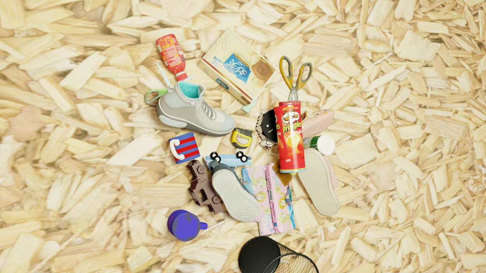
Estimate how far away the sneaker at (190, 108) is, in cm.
99.7
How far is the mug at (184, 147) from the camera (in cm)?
100.7
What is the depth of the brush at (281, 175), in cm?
111.4
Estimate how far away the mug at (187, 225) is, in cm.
100.5
